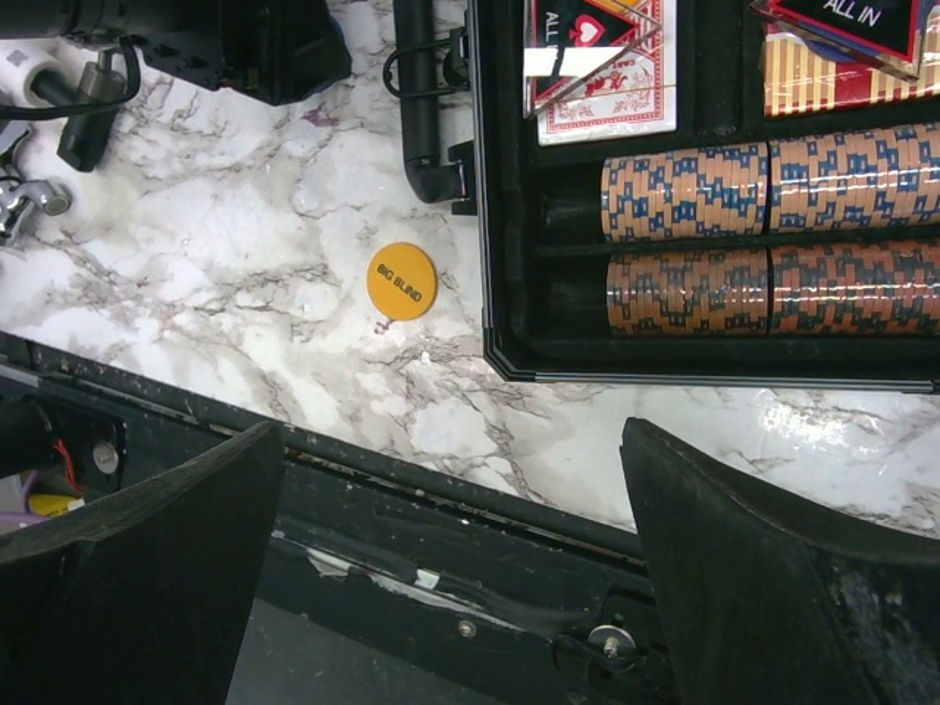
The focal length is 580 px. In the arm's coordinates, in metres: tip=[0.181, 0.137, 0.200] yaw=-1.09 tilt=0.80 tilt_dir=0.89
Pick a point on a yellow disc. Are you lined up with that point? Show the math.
Yellow disc: at (403, 278)
Going straight down, the gripper lands at: (580, 350)
Error right in the picture ~ -0.116 m
Error up in the picture ~ 0.037 m
Picture right, in the arm's axes = (cos(yaw), sin(yaw)) = (cos(-1.09), sin(-1.09)) = (0.462, -0.887)
Picture up, in the arm's axes = (-sin(yaw), cos(yaw)) = (0.887, 0.462)
Move = error right * picture right + error up * picture up = -0.116 * (0.462, -0.887) + 0.037 * (0.887, 0.462) = (-0.021, 0.120) m
Goal = tip + move = (0.181, 0.137) + (-0.021, 0.120) = (0.160, 0.257) m
Distance to move = sqrt((-0.021)**2 + 0.120**2) = 0.122 m
Lined up (within 0.02 m)? 0.122 >= 0.02, so no
